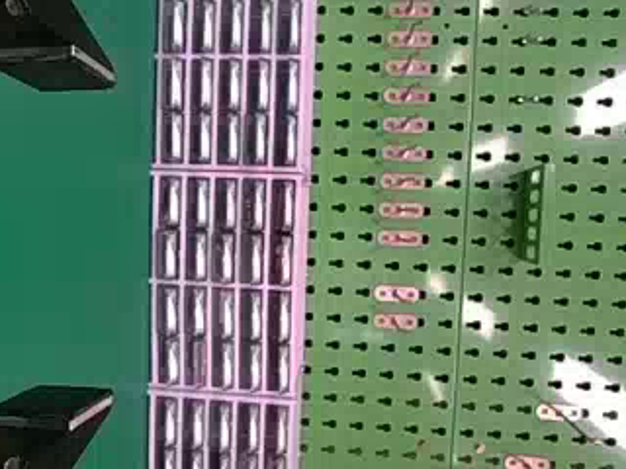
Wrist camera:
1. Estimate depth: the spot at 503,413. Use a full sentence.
The distance between the lens and the spot at 503,413 is 744 mm.
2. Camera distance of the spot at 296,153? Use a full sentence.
The spot at 296,153 lies at roughly 603 mm from the camera.
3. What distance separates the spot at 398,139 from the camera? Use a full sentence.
The z-distance from the camera to the spot at 398,139 is 740 mm.
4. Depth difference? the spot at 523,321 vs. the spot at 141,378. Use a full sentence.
The range offset of the spot at 523,321 beyond the spot at 141,378 is 120 mm.
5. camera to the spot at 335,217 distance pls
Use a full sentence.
From the viewpoint of this photo, the spot at 335,217 is 754 mm away.
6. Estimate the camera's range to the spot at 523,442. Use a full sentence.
Along the camera's viewing axis, the spot at 523,442 is 743 mm out.
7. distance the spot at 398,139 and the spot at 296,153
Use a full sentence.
The actual distance between the spot at 398,139 and the spot at 296,153 is close to 226 mm.
